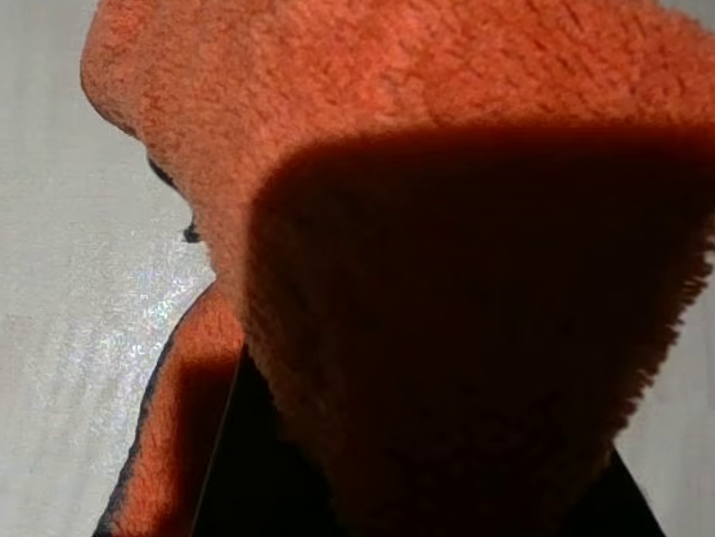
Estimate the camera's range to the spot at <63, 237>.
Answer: Roughly 232 mm from the viewpoint.
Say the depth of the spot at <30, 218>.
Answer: Estimated at 233 mm.
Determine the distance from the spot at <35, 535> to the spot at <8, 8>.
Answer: Close to 152 mm.
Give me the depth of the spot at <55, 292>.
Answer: 230 mm, roughly.
